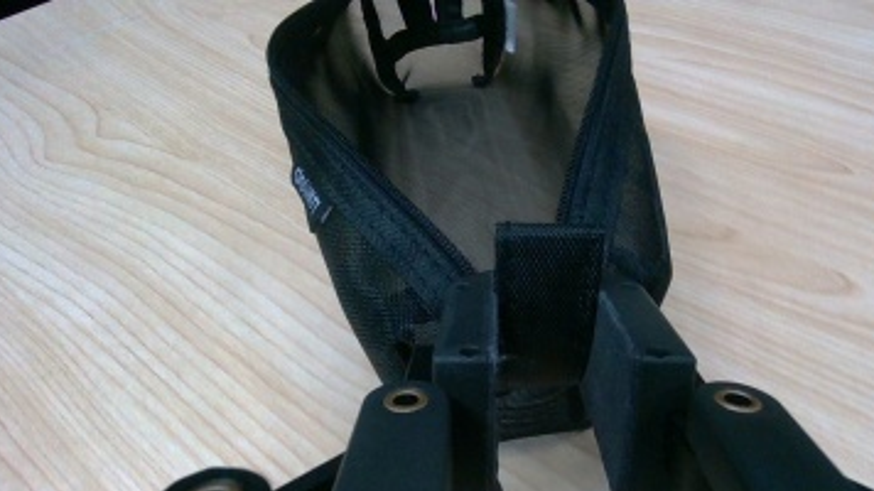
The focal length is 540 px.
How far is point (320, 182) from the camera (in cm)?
13.1
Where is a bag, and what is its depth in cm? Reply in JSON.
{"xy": [465, 177], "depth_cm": 23.1}
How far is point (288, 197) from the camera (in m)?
0.230
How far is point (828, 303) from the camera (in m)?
0.179
